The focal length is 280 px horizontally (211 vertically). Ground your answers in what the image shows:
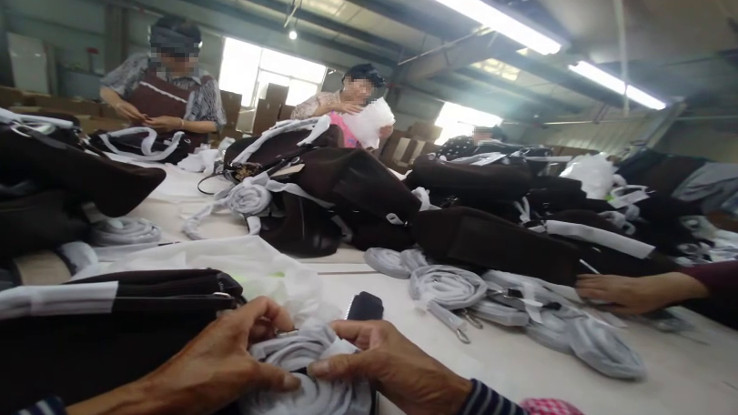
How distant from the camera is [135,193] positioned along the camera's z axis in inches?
14.96

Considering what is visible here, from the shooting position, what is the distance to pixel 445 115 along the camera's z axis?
656.6 cm

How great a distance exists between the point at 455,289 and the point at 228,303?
1.235 ft

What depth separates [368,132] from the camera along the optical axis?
145.6 centimetres

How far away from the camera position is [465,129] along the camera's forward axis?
643.1cm

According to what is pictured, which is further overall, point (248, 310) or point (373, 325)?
point (373, 325)

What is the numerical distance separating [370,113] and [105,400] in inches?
57.91

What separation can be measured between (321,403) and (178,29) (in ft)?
4.857

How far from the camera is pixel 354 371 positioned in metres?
0.237

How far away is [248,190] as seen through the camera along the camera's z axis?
581 millimetres

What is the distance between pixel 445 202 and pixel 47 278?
0.927 metres

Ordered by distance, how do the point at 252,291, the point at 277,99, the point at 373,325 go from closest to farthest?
the point at 373,325 → the point at 252,291 → the point at 277,99

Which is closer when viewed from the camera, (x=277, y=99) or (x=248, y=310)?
(x=248, y=310)

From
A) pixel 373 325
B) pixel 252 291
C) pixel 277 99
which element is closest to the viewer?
pixel 373 325

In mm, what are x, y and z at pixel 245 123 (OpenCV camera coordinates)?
(-2414, -2159, 5182)

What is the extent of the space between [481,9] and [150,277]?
164.7cm

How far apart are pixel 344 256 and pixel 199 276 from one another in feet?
1.123

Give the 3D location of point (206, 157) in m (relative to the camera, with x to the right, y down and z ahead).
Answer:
(-0.606, -0.245, 0.962)

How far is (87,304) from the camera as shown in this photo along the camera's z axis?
19.2 cm

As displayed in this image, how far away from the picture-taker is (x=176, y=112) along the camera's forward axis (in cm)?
115.3

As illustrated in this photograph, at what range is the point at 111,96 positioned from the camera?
100.6cm

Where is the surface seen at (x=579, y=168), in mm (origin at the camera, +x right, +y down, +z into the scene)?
(1436, -360, 2307)
